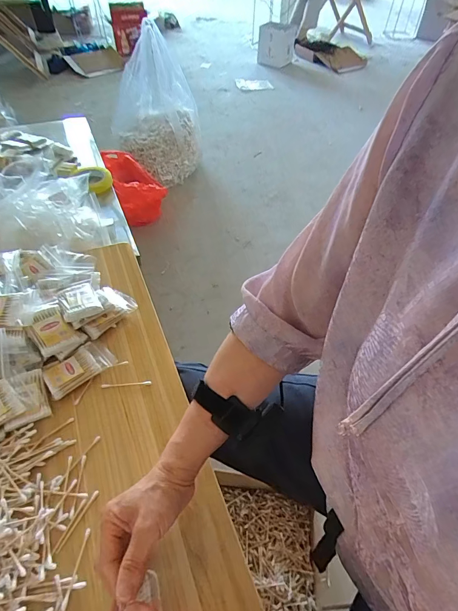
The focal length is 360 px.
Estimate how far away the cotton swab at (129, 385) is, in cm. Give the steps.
Opposite edges: (101, 385), (152, 383)
Actual span ≈ 7.6 cm
Span in the image = √((152 − 101)² + (385 − 383)²) = 51 px
Distance = focal length × actual span ÷ span in the image = 360 × 7.6 ÷ 51 = 53.6 cm
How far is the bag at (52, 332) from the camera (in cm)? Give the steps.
Opposite edges: (36, 311), (69, 354)
Actual span ≈ 8.4 cm
Span in the image = √((69 − 36)² + (354 − 311)²) = 54 px
Distance = focal length × actual span ÷ span in the image = 360 × 8.4 ÷ 54 = 56.0 cm
